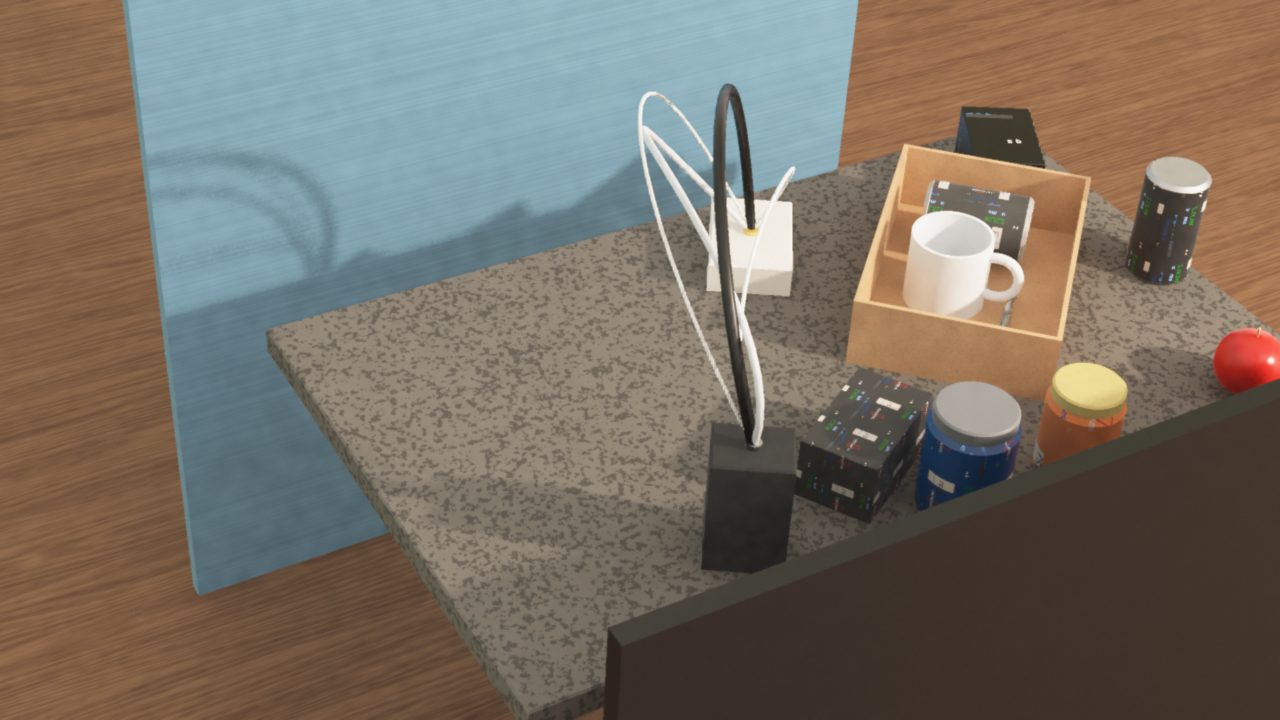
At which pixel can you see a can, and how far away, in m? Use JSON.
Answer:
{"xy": [1167, 220], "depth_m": 2.102}

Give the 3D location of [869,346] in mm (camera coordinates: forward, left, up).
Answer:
(2007, -224, 13)

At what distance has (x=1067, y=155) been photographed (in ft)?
11.72

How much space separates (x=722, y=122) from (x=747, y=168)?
310 millimetres

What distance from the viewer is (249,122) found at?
2.27 m

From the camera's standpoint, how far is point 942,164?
2208mm

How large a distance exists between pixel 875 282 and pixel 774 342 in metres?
0.15

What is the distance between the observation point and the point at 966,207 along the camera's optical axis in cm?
212.6

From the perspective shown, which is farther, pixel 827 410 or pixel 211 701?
pixel 211 701

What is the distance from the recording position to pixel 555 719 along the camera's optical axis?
1.67m

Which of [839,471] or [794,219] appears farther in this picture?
[794,219]

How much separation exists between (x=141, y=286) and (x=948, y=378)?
156.7cm

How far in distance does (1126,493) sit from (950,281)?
0.48 m

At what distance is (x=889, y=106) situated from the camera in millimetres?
3676

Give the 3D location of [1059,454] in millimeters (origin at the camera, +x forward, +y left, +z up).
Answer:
(1865, -380, -86)

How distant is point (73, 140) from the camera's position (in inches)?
136.40

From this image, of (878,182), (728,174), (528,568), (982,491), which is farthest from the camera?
(728,174)

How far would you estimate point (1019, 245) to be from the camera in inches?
83.39
